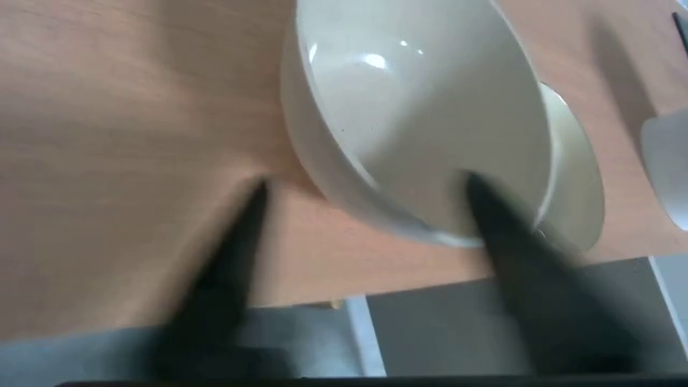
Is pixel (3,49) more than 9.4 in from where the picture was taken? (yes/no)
No.

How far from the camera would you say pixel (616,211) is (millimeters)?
338 mm, roughly.

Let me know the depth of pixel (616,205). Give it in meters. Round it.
I'd say 0.34 m.

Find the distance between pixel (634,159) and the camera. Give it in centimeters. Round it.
Roughly 40 cm.

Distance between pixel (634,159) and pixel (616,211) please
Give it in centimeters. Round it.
11 cm or so.

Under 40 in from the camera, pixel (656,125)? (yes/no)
Yes.

